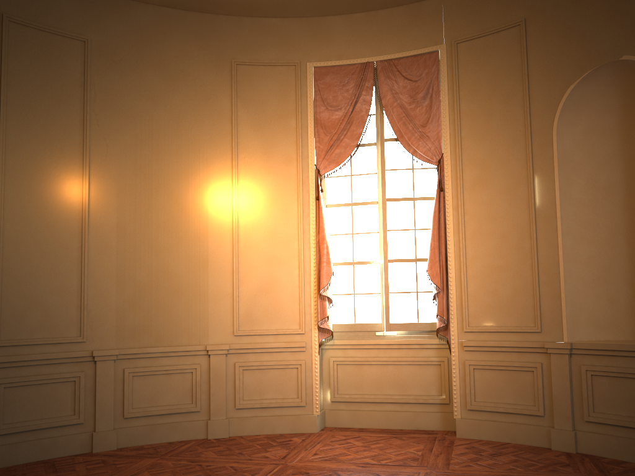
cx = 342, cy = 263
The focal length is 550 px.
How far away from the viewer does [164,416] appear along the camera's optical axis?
5.18 m

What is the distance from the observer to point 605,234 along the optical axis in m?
4.77

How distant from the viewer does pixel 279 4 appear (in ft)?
18.1

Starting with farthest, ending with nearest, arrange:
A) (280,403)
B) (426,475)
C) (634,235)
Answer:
1. (280,403)
2. (634,235)
3. (426,475)

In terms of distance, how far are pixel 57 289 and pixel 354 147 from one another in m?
3.08

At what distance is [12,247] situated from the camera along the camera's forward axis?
182 inches

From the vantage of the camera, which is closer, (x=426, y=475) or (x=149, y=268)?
(x=426, y=475)

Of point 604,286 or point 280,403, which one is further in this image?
point 280,403

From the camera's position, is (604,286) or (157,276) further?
(157,276)

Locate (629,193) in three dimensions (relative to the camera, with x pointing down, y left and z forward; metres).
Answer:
(-0.60, -2.45, 4.70)

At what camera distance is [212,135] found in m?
5.55

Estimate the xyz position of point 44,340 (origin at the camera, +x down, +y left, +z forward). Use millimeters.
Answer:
(662, 2552, 4710)

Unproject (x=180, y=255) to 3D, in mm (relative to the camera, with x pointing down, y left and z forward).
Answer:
(-75, 1580, 5357)

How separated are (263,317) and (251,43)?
2.84m

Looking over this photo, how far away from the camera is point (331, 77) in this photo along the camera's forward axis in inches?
223

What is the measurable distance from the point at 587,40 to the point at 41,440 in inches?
223

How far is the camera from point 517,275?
4895mm

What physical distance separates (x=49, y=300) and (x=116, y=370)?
2.81 feet

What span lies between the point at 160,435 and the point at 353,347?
2.02 metres

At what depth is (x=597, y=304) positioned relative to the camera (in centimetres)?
474

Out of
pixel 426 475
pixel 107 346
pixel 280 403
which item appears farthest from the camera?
pixel 280 403

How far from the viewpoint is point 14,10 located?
4.76m

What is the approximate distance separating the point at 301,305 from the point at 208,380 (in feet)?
3.77
